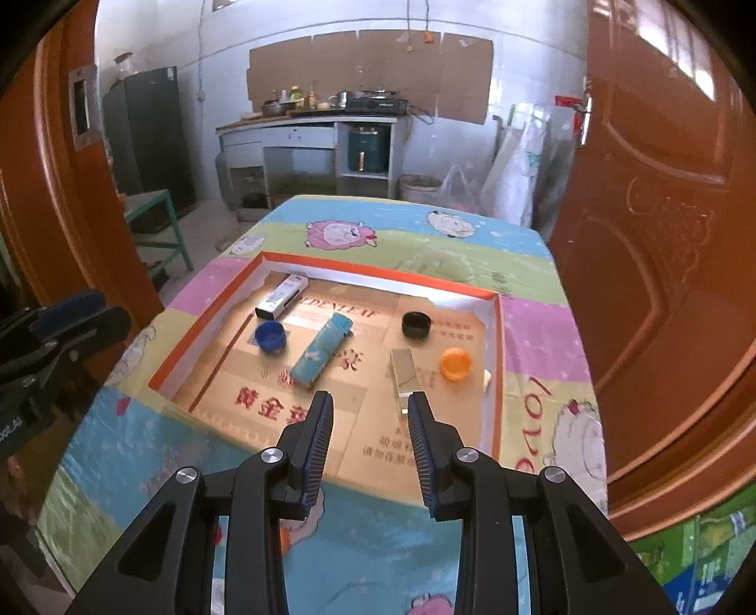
Q: Suppose the image were accidentally flipped horizontally. Would the blue cap located at column 269, row 336 then show up to the right or left of the orange cap located at column 455, row 366? Format: JSON
A: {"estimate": "right"}
Q: If I tell you to grab whichever is farther left in the image, which do you take, the blue cap located at column 269, row 336 or the orange cap located at column 455, row 366? Format: JSON
A: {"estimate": "the blue cap"}
